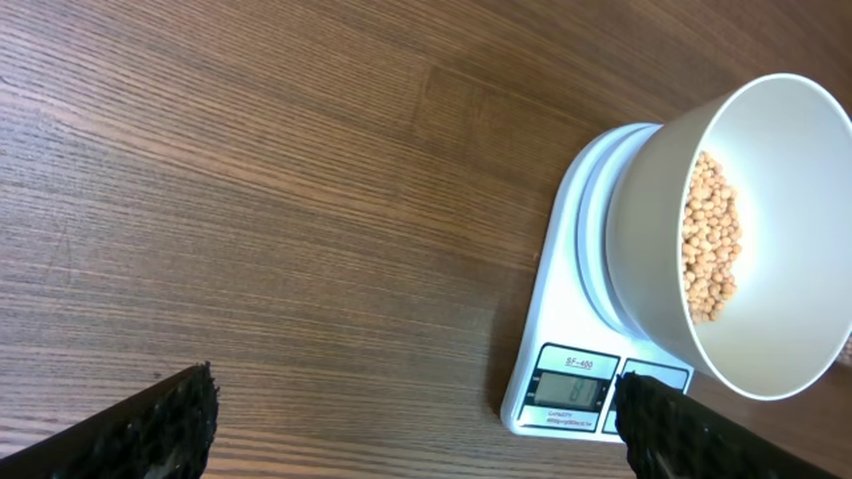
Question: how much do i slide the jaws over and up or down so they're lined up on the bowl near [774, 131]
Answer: Correction is 20.9 centimeters to the right and 1.8 centimeters up.

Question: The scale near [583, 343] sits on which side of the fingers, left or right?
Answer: My answer: right.

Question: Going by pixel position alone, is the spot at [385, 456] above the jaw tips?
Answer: No.

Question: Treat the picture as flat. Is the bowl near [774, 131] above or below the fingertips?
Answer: The bowl near [774, 131] appears above the fingertips in the picture.

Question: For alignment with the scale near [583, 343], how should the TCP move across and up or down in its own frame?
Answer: In the gripper's frame, pointing the fingers straight at the scale near [583, 343] calls for a shift of 9.8 centimeters to the right and 10.4 centimeters down.

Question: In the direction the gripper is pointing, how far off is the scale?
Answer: Still 14.3 centimeters.

